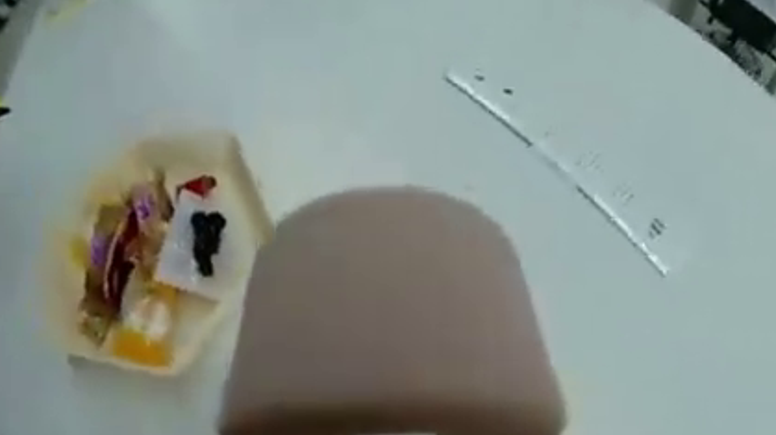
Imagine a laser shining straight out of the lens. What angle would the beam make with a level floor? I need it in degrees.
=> 56°
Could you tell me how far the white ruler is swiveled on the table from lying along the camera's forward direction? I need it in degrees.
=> 37°
